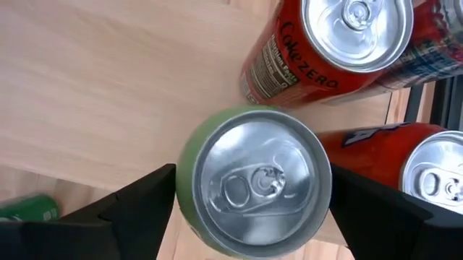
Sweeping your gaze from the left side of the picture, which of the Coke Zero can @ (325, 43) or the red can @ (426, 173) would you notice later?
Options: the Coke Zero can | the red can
the red can
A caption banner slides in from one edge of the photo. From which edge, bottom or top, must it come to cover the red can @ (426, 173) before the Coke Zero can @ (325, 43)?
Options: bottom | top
bottom
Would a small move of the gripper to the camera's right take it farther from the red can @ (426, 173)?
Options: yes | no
no
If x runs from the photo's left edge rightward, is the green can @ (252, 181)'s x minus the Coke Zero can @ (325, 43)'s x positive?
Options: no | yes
no
